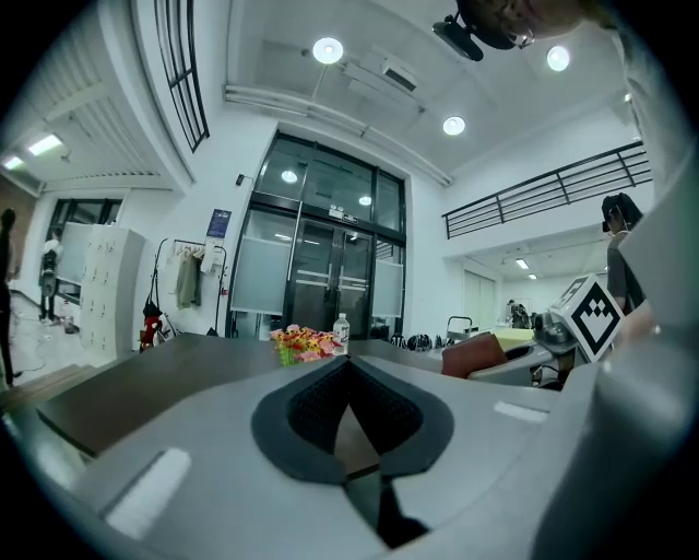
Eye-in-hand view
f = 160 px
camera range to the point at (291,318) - 108.2 inches
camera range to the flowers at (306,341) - 13.2 inches
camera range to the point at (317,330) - 115.5 inches
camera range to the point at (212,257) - 71.8 inches
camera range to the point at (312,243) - 120.2 inches
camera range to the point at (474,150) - 120.9 inches
